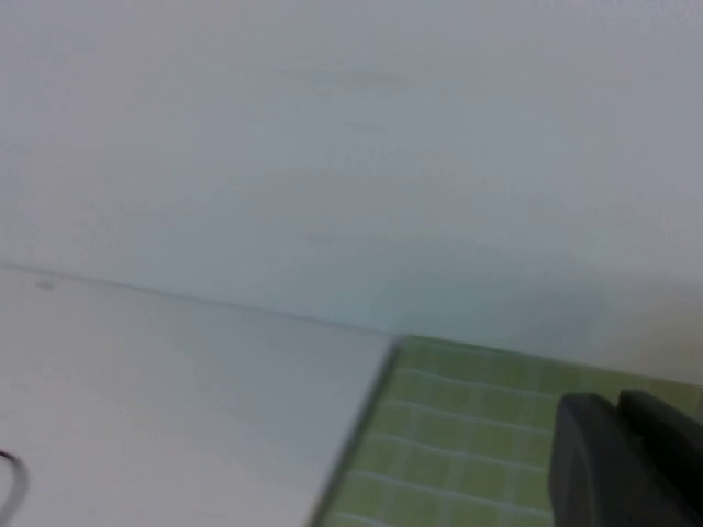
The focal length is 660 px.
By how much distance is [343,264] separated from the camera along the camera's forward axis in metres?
0.695

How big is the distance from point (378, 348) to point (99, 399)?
0.999ft

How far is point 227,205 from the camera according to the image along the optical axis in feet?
2.255

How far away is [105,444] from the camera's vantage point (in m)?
0.665

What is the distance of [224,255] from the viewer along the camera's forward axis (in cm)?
75.1

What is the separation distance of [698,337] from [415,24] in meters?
0.382

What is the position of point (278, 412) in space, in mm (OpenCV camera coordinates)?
(-69, 142, 672)

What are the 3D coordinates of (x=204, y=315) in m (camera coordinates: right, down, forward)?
(-0.172, 0.052, 0.805)

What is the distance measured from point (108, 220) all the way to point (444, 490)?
1.583 ft

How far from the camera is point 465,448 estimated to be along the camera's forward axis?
2.066ft

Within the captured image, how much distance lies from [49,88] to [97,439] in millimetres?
352

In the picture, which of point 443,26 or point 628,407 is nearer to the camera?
point 628,407

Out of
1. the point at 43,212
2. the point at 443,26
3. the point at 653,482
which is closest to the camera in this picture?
the point at 653,482

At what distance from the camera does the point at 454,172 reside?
21.97 inches

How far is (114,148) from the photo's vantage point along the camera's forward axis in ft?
2.250

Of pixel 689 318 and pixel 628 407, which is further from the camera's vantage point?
pixel 689 318

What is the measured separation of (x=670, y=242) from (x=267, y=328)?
435mm

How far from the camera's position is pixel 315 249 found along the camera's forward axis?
69.2 centimetres

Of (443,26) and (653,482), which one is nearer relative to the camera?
(653,482)

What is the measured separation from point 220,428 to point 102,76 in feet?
1.166

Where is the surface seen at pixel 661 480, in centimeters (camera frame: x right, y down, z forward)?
(3.9, 2.6, 8.2)

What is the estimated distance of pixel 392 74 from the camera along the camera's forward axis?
50.7 centimetres

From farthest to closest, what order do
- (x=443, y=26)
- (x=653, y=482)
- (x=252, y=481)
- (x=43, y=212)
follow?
(x=43, y=212)
(x=252, y=481)
(x=443, y=26)
(x=653, y=482)
